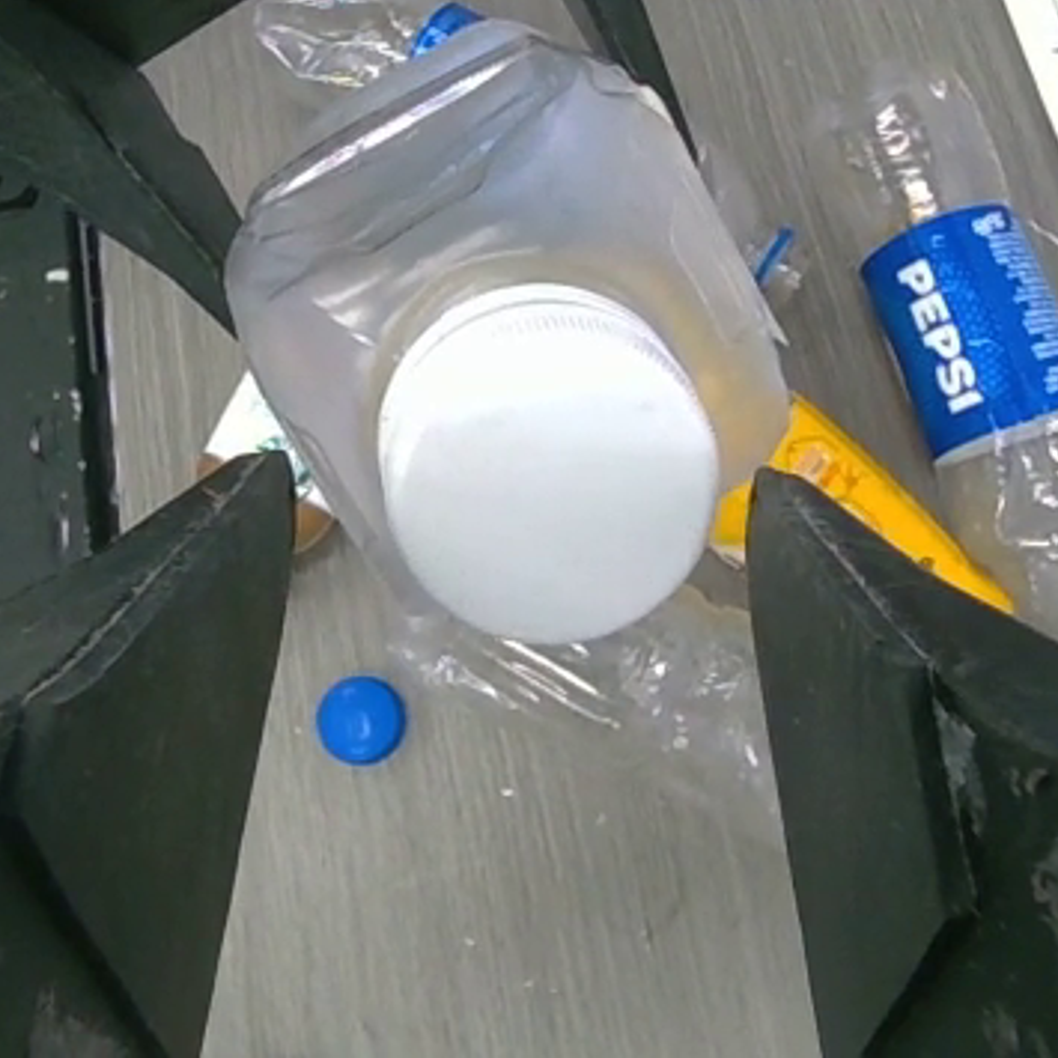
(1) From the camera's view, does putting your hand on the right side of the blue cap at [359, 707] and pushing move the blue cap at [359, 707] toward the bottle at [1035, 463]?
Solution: no
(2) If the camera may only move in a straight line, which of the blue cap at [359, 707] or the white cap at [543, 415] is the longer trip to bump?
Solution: the blue cap
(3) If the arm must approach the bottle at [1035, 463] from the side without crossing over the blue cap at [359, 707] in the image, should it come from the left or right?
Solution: right
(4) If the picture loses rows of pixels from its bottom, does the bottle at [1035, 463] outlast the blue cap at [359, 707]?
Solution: yes
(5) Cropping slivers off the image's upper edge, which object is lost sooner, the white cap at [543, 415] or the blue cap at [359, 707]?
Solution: the white cap
